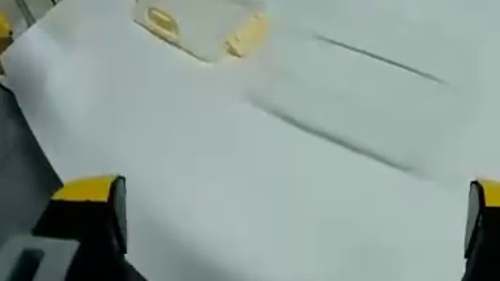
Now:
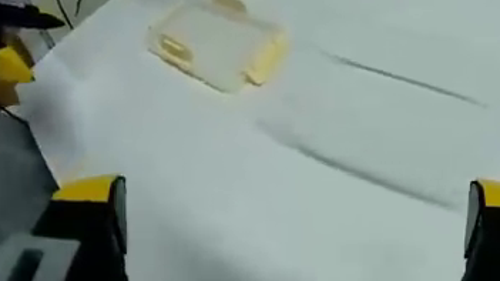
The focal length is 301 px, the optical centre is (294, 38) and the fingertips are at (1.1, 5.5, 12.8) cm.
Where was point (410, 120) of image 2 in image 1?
[385, 95]
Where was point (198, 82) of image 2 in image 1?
[182, 52]
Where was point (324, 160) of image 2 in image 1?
[301, 127]
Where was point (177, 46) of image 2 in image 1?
[165, 17]
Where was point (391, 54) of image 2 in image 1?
[368, 36]
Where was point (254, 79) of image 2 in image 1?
[236, 51]
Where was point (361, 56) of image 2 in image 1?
[340, 35]
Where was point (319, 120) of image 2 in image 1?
[298, 91]
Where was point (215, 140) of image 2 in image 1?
[198, 106]
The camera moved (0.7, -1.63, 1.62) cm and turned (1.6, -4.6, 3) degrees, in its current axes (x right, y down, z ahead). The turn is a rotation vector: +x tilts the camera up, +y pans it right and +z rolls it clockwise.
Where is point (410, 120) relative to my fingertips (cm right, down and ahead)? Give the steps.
In image 1: (385, 95)
Lens distortion: too large to triangulate
Estimated depth ≈ 24.5 cm
Right of the camera ≈ 10.3 cm
Down from the camera ≈ 7.3 cm
From the fingertips = (right, down, depth) − fingertips = (10.3, 7.3, 24.5) − (1.1, 5.5, 12.8) = (9.2, 1.8, 11.7) cm
Between the fingers? no
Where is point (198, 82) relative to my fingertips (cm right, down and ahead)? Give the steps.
In image 1: (182, 52)
Lens distortion: small
Without the rotation = (182, 52) rotated by (-1.6, 4.6, -3) degrees = (210, 65)
Shift in y = 65 − 82 = -17 px
Pixels from centre = 65 − 38 = 27 px
Depth = (focal length × move down − pixels from centre × move ahead) ÷ shift = (301 × (-1.63) − 27 × 1.62) ÷ (-17) = (-490.63 − 43.74) ÷ (-17) = -534.37 ÷ (-17) = 31.4 cm
Right of the camera ≈ -10.4 cm
Down from the camera ≈ 4.8 cm
From the fingertips = (right, down, depth) − fingertips = (-10.4, 4.8, 31.4) − (1.1, 5.5, 12.8) = (-11.5, -0.7, 18.6) cm
Between the fingers? no
